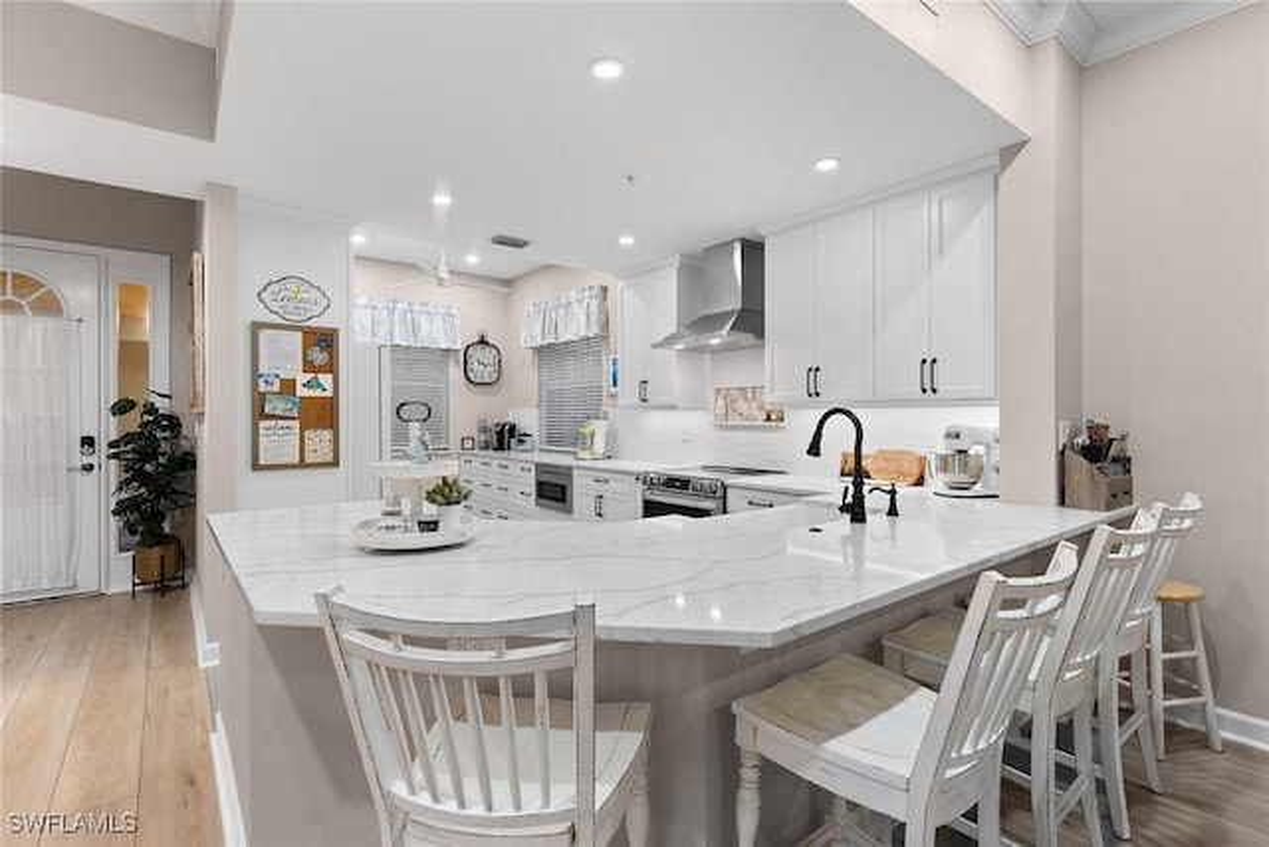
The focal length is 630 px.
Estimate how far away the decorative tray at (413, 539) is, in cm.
176.4
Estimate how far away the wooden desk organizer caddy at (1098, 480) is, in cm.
252.7
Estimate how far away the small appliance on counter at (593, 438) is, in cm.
547.3
